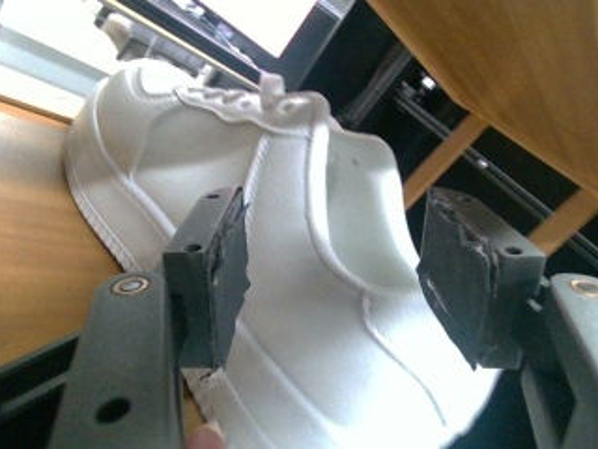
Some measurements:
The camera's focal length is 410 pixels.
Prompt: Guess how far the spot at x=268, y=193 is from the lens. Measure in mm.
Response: 147

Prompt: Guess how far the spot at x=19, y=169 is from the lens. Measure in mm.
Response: 188

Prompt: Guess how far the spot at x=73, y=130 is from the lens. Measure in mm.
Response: 212

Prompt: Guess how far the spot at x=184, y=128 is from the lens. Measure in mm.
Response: 178

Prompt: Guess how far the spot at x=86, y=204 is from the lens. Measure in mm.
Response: 191

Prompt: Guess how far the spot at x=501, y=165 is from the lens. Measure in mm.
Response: 1190

